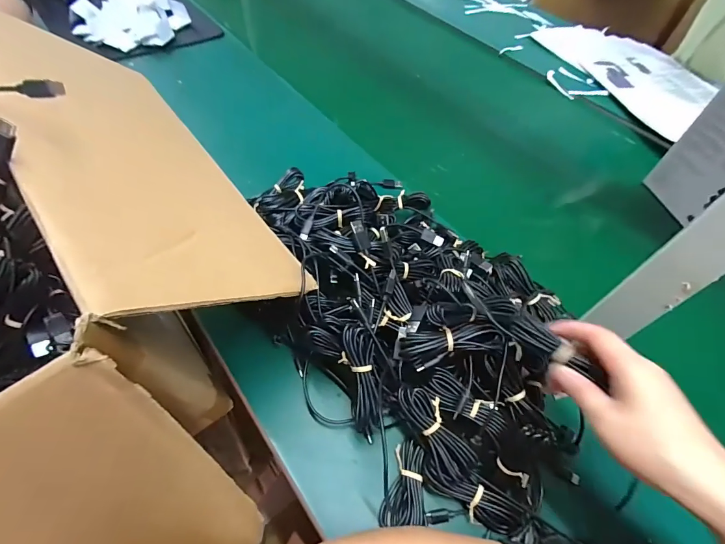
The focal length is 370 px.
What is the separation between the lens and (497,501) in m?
0.316

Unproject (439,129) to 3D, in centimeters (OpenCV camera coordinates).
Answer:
(16.2, -30.2, 78.0)

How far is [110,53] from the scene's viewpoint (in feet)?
2.380

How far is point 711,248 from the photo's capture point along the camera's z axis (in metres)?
0.264

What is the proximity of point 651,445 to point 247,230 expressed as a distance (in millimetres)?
336

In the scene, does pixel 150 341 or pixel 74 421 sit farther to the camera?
pixel 150 341

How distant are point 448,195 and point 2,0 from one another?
87.8cm

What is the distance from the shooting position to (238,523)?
0.247 metres

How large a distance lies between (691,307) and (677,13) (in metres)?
1.328

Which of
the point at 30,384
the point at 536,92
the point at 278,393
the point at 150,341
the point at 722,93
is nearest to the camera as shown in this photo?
the point at 30,384

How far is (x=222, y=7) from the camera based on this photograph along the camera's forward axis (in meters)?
1.879

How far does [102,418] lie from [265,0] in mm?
2112

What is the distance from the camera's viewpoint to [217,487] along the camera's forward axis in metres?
0.231

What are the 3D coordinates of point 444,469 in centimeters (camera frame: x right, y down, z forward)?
(7.0, 16.8, 31.5)

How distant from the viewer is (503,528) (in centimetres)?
31.4

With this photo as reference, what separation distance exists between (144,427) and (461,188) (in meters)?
0.704

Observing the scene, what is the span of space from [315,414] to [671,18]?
70.64 inches

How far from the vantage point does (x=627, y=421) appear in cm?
23.7

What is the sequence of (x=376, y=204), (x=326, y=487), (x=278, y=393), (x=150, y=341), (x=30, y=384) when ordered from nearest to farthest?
1. (x=30, y=384)
2. (x=150, y=341)
3. (x=326, y=487)
4. (x=278, y=393)
5. (x=376, y=204)

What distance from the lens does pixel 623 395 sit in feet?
0.800

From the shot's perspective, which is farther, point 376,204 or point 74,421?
point 376,204

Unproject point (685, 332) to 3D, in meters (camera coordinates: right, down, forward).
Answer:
(0.496, 0.093, 0.569)

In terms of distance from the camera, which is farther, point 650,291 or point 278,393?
point 278,393
